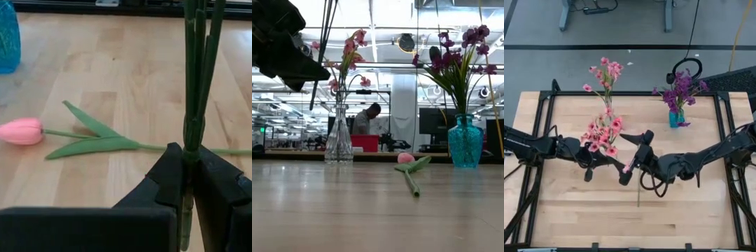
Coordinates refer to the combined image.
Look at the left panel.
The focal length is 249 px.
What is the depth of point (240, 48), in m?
0.485
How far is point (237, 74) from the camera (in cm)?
41.7
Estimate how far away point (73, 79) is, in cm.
37.9
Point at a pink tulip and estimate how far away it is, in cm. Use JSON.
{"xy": [24, 132], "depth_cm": 26.5}
